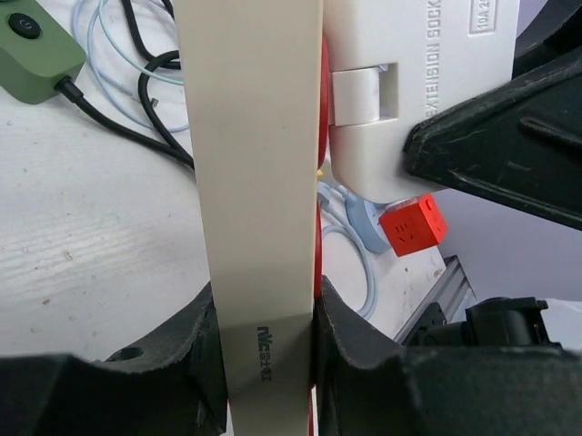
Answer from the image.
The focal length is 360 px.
Point (324, 195) vs point (358, 42): how much deeper into the scene is the first? Reply in plain English.
Point (324, 195) sits deeper in the scene than point (358, 42), by 30.2cm.

If I'm looking through this camera, how far away is point (453, 51)? Reply in plain English.
Relative to the camera, point (453, 51) sits at a depth of 9.5cm.

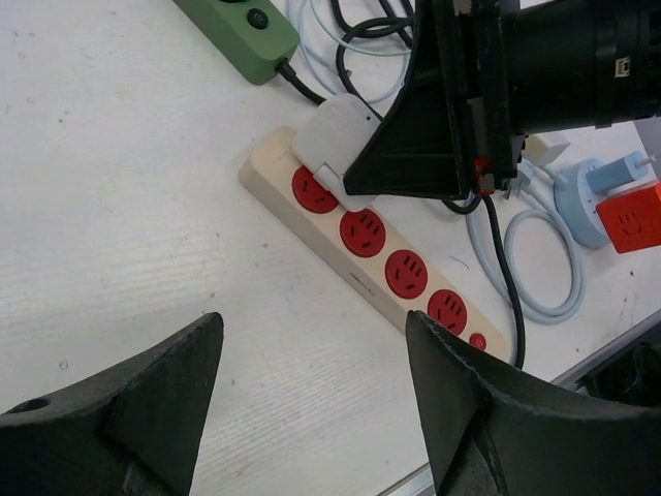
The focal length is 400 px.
Point (276, 141) vs point (201, 337): how much deeper into the scene is the first? Reply in plain English.
Point (276, 141) sits deeper in the scene than point (201, 337), by 14.6cm.

If I'm looking through this camera, how far away is point (408, 31)? Reply in plain English.
Relative to the camera, point (408, 31) sits at a depth of 39.5cm.

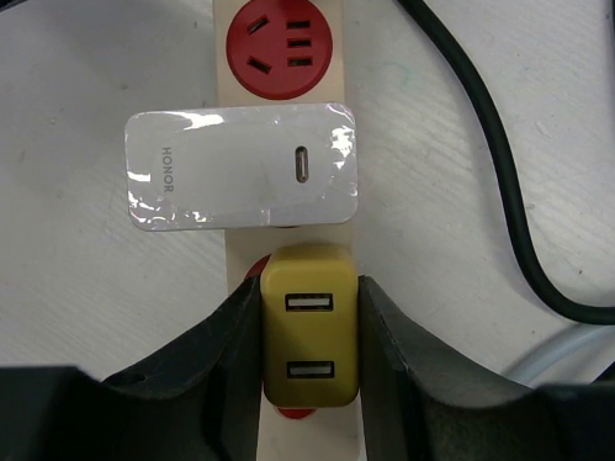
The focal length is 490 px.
If I'm looking through this camera, how far away is point (186, 211)? Reply in plain English.
Relative to the camera, point (186, 211) sits at a depth of 11.2cm.

